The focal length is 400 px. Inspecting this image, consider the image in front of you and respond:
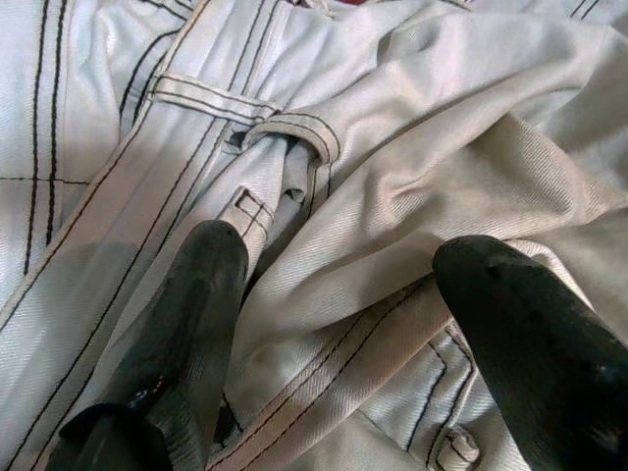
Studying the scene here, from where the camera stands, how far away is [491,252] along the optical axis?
0.09 meters

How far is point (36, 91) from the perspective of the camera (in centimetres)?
12.8

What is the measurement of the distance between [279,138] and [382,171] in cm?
3.9

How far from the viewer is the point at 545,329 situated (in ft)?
0.21

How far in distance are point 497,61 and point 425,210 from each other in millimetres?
78

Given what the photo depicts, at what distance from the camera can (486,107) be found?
13.5 cm

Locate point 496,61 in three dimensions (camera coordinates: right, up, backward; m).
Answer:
(0.071, 0.066, -0.156)

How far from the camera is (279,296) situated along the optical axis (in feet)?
0.36

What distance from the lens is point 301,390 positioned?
0.342 ft

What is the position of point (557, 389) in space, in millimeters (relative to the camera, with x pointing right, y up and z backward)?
(37, -25, -61)

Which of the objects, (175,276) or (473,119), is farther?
(473,119)

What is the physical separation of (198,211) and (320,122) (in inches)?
1.94

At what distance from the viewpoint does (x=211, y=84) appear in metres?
0.14

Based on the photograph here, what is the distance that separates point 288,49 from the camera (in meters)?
0.15

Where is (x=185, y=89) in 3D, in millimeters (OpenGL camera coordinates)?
(-46, 50, -141)

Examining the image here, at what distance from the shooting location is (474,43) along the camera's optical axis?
0.16m

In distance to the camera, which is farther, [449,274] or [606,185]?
[606,185]

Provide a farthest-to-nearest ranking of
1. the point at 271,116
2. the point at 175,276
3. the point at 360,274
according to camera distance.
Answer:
the point at 271,116, the point at 360,274, the point at 175,276

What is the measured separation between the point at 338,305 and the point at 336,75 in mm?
91

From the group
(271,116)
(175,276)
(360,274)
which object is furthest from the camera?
(271,116)

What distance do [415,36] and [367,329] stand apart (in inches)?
4.63
